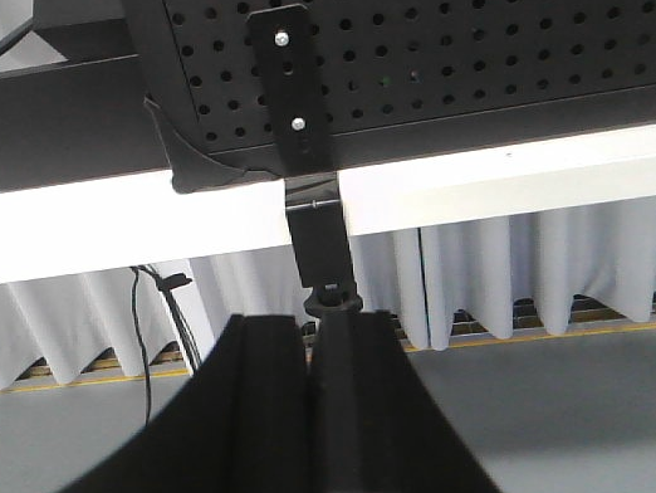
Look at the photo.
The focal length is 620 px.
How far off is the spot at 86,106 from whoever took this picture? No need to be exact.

358 millimeters

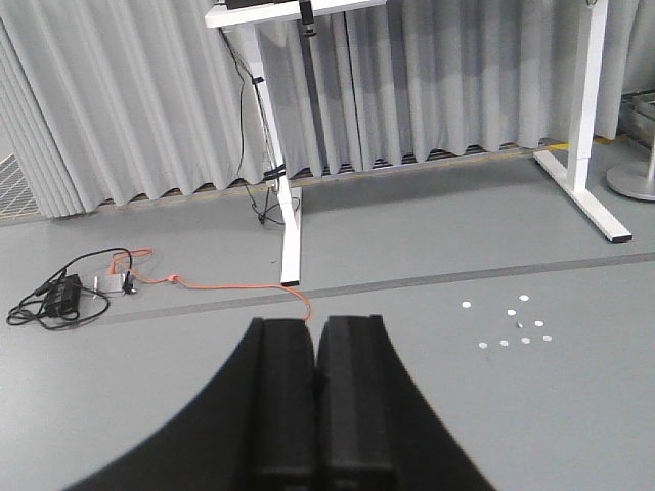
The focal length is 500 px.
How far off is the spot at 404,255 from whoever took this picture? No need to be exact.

1699 millimeters

